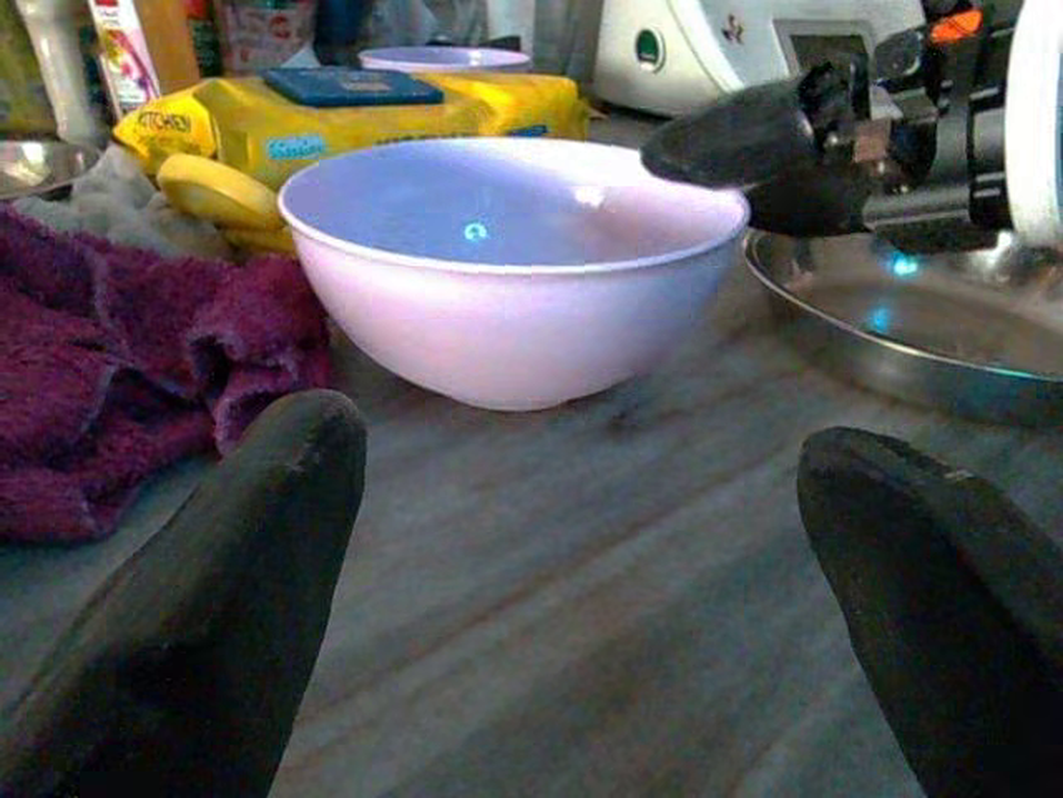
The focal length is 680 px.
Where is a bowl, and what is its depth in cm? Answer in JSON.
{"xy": [500, 283], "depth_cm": 16.6}
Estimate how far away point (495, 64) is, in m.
0.523
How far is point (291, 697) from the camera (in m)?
0.073
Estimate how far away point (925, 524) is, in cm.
7.0
